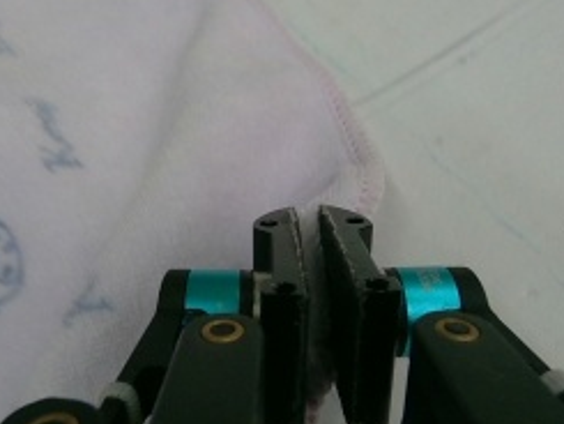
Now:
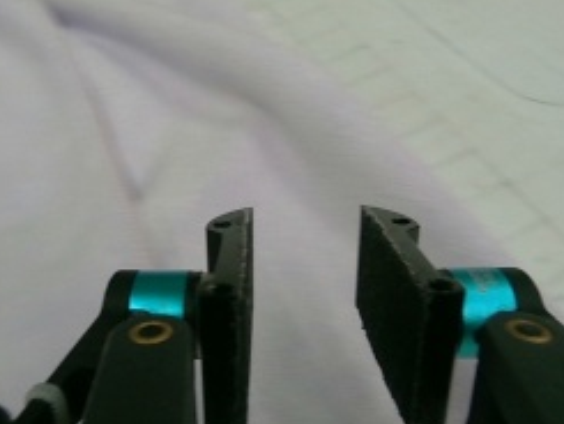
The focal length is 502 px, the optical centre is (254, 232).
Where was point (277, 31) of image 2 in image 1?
out of view
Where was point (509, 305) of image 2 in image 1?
on the gripper
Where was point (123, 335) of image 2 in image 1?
on the gripper
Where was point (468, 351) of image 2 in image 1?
on the gripper
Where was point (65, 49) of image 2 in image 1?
out of view
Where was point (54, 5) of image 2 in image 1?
out of view
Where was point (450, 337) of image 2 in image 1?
on the gripper
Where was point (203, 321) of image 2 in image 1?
on the gripper
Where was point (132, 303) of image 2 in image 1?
on the gripper
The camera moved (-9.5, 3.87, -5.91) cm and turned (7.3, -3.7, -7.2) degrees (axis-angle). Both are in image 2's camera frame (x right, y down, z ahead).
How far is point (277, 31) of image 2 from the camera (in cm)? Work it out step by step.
Same point in image 1: out of view, so can't triangulate
Estimated depth ≈ 25.2 cm
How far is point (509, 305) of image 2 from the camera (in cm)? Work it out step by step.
Same point in image 1: it moves with the camera, so can't triangulate
Estimated depth ≈ 7.8 cm
